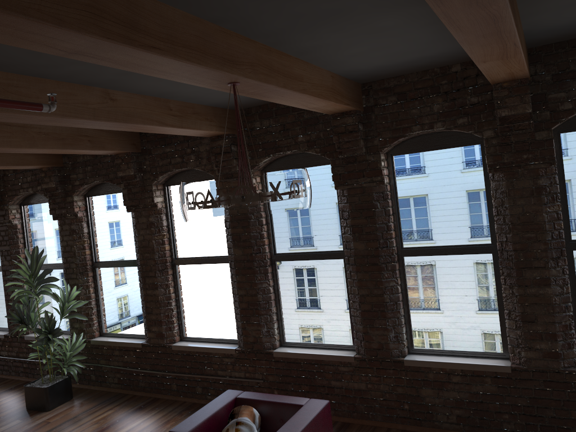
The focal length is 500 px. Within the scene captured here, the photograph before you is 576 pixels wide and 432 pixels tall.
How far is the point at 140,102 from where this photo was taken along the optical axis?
4.24 m

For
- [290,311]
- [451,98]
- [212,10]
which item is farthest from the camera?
[290,311]

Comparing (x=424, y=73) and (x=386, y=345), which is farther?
(x=386, y=345)

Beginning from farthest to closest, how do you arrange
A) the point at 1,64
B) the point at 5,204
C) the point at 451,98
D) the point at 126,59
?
the point at 5,204
the point at 451,98
the point at 1,64
the point at 126,59

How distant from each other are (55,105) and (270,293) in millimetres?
3411

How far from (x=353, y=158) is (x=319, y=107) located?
757 millimetres

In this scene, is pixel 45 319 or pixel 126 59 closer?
pixel 126 59

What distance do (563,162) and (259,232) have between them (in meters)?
3.07

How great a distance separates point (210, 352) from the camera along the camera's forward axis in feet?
19.5

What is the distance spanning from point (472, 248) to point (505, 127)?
1159 millimetres

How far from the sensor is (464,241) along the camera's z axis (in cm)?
469

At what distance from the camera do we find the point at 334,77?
4.25 metres

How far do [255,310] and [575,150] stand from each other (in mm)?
3546

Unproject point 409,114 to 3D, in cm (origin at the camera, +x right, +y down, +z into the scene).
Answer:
(113, -73, 464)

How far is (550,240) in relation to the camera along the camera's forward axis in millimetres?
4206

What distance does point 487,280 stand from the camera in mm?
4596

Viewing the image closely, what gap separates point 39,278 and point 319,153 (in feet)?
12.9

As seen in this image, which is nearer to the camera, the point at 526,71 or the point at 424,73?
the point at 526,71

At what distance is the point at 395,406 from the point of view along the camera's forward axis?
489 centimetres

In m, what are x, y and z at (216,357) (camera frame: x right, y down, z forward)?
(-0.85, 1.95, 5.90)

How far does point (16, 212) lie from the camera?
302 inches

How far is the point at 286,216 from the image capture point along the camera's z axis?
18.3ft

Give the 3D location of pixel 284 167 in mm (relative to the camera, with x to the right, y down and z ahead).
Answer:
(-40, -284, 5513)
